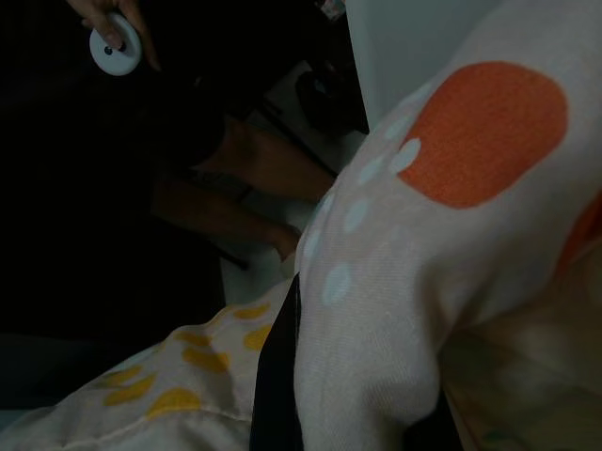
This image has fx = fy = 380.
[request] Which is farther from the spot the photo was taken from, pixel (232, 142) or pixel (266, 355)?
A. pixel (232, 142)
B. pixel (266, 355)
[reply] A
[request] What's the depth to pixel (469, 207)?
A. 0.019 m
B. 0.057 m
C. 0.100 m
D. 0.033 m
[reply] B
[request] Which is farther out, pixel (471, 126) or pixel (15, 94)?
A. pixel (471, 126)
B. pixel (15, 94)
[reply] B
[request] In this image, is pixel (431, 160) over 0.13 m away from the camera?
A. No
B. Yes
[reply] A
[request] Could you estimate how far pixel (379, 377) is from the camera?
A. 0.055 m
B. 0.201 m
C. 0.029 m
D. 0.105 m
[reply] A
